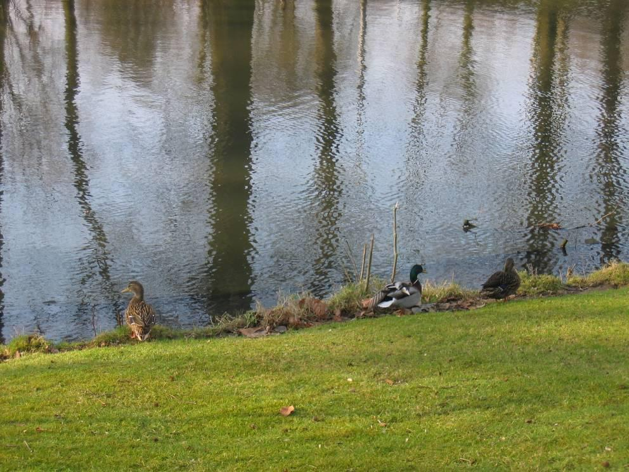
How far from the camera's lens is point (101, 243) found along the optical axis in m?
12.9

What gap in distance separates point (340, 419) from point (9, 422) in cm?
274

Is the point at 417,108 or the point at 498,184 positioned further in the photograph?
the point at 417,108

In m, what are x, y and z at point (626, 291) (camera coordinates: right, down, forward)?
(4.17, 0.74, 10.26)

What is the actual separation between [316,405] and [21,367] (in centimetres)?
326

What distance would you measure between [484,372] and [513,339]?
44.0 inches

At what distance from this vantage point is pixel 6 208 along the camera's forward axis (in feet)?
46.3

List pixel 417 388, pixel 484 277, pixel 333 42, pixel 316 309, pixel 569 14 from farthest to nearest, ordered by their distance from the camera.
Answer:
1. pixel 569 14
2. pixel 333 42
3. pixel 484 277
4. pixel 316 309
5. pixel 417 388

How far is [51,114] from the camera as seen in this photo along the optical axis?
18.9 m

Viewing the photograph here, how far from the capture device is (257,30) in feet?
92.8

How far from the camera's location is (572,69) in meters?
24.7

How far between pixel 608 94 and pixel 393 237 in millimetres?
11710

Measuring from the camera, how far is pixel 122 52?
2461 centimetres

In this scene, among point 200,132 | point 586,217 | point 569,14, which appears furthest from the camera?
point 569,14

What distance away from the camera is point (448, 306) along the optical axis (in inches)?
402

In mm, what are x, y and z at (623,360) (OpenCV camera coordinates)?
(3049, 1223, 7578)

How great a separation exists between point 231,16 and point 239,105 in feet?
38.0

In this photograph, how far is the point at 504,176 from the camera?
53.7ft

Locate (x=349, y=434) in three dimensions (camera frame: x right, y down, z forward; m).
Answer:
(0.28, 1.58, 6.11)

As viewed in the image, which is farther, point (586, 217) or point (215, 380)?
point (586, 217)

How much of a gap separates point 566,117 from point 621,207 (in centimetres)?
584

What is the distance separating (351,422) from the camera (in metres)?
6.34

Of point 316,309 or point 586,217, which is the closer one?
point 316,309
